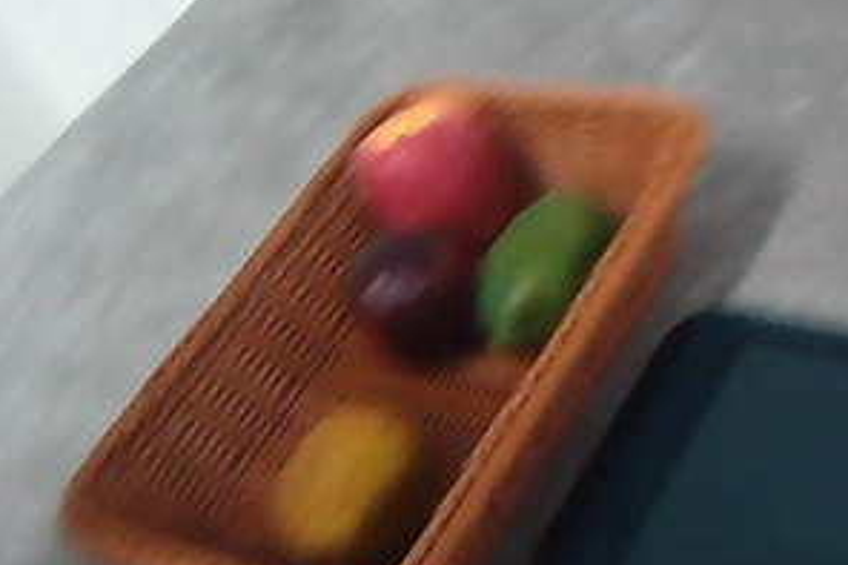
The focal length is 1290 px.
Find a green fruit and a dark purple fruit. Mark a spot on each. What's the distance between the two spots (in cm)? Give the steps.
Green fruit: pixel (537, 265), depth: about 53.5 cm
Dark purple fruit: pixel (408, 279), depth: about 54.9 cm
Gap in the image plane: about 5.6 cm
Depth gap = 54.9 - 53.5 = 1.4 cm
Total distance = sqrt(gap in the image plane^2 + depth gap^2) = sqrt(5.6^2 + 1.4^2) = 5.8 cm
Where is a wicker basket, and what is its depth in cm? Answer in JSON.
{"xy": [161, 500], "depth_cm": 56.0}
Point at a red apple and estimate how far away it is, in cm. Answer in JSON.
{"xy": [434, 170], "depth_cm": 57.5}
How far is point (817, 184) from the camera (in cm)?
60.0
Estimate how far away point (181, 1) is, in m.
1.23
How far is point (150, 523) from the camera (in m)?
0.56
